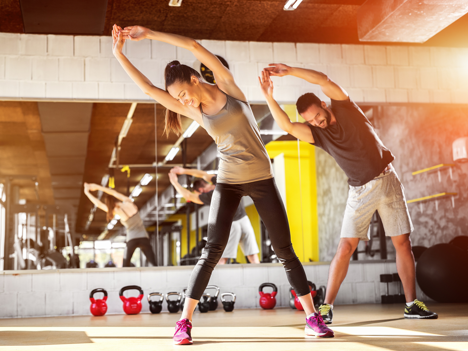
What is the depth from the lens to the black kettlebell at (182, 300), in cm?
439.5
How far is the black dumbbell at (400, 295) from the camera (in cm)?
490.2
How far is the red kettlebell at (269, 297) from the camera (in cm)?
443.0
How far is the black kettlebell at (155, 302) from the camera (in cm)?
432.0
